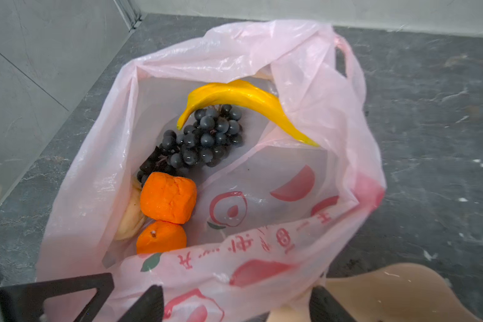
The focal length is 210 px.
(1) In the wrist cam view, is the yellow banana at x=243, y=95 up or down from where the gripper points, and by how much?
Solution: 0.056 m up.
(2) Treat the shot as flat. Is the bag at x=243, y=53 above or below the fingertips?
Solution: Above.
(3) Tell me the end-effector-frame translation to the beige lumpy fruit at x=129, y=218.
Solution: 0.122 m left, 0.063 m down, 0.135 m forward.
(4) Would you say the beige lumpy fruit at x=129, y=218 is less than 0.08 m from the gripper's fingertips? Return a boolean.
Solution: False
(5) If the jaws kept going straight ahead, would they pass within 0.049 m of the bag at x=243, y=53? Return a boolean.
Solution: False
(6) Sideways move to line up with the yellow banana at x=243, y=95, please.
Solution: 0.009 m right.
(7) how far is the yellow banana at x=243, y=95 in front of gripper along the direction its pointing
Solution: 0.192 m.
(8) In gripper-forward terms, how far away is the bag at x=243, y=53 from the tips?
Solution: 0.156 m.
